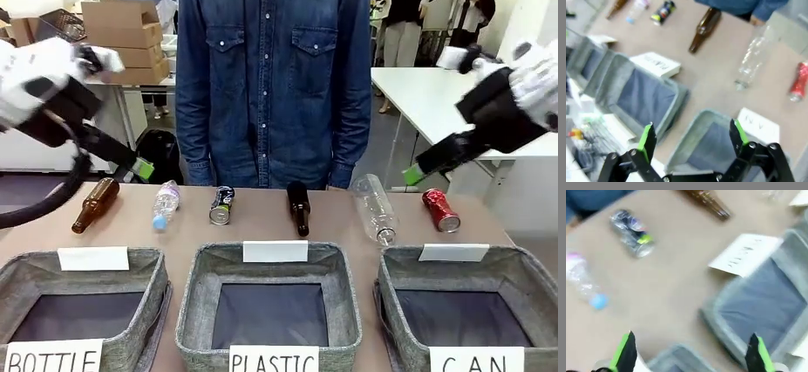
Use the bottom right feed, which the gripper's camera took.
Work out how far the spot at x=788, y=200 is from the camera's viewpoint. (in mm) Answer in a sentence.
In this image, the depth of the spot at x=788, y=200 is roughly 580mm.
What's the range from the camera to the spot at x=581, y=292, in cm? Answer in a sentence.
The spot at x=581, y=292 lies at roughly 36.5cm from the camera.
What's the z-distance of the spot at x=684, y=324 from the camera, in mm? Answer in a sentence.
The distance from the camera to the spot at x=684, y=324 is 419mm.
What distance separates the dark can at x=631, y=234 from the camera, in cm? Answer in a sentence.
Along the camera's viewing axis, the dark can at x=631, y=234 is 41.8cm out.
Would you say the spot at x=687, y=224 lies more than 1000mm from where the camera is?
no
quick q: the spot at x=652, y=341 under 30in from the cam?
yes
